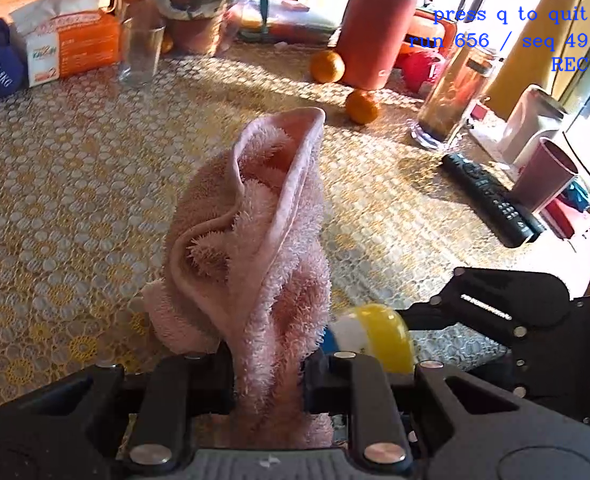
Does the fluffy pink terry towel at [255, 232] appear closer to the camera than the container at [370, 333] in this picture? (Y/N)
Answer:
Y
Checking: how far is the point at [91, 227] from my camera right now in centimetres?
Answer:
30.1
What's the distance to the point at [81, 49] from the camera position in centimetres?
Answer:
41.1
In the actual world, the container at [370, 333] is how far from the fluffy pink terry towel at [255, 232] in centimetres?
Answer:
12.9
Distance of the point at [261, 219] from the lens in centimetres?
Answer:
12.5
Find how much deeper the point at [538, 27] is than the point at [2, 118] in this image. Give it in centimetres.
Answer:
50.4
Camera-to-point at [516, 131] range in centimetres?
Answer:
56.7
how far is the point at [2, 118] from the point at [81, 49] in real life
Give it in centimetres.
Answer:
13.6
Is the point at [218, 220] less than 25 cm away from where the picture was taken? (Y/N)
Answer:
Y
